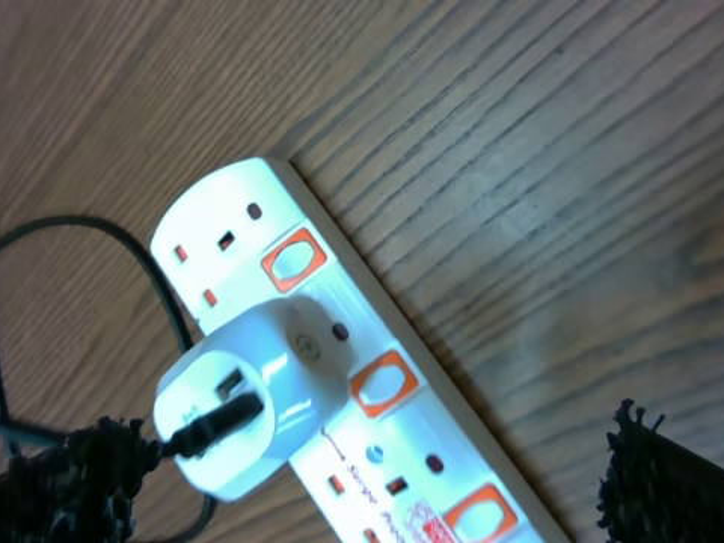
**Question:** What's the spatial distance between the surface at (260, 113) and the surface at (211, 210)?
**Answer:** ~4.8 cm

**Question:** Give the depth of the surface at (213, 512) relative to the camera.
**Answer:** ~24.6 cm

**Question:** How far away from the viewer does the surface at (260, 113) sit?
**Answer:** ~20.5 cm

**Question:** Give me the depth of the surface at (17, 270).
**Answer:** ~29.1 cm

